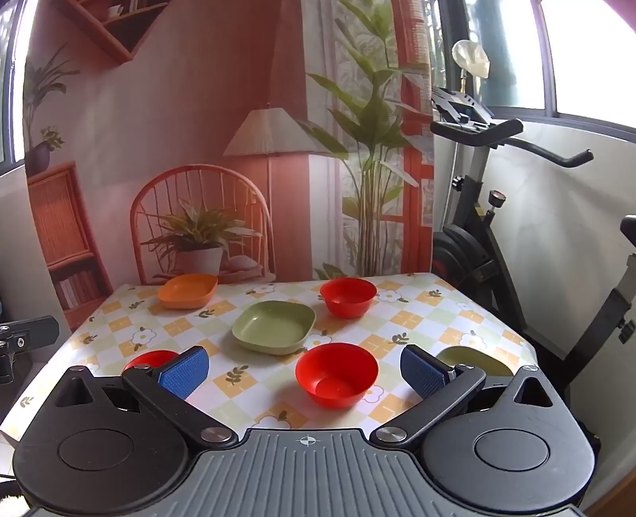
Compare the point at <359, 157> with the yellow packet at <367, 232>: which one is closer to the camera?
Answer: not in frame
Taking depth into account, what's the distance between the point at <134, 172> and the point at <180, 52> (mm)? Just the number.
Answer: 351
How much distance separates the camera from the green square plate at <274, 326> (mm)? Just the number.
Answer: 579
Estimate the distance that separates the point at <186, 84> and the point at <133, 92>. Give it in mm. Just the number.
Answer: 149
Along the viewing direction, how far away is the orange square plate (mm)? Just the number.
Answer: 734
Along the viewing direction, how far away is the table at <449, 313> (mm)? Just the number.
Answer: 596
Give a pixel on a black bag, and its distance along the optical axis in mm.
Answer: no black bag visible
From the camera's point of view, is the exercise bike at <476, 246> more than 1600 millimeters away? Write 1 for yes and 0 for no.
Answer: 0
